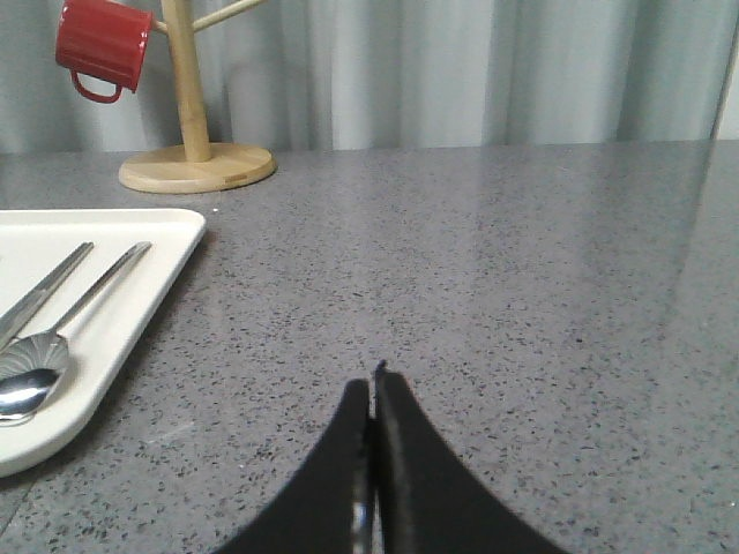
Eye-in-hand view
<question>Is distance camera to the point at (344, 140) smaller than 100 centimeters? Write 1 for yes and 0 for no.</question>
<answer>1</answer>
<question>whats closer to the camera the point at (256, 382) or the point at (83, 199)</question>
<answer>the point at (256, 382)</answer>
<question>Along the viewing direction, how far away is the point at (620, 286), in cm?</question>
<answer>34.6 centimeters</answer>
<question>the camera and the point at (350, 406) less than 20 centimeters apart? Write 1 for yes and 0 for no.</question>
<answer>1</answer>
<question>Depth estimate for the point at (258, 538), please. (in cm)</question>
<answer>6.4 centimeters</answer>
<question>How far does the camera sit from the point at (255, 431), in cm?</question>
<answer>23.5 centimeters</answer>
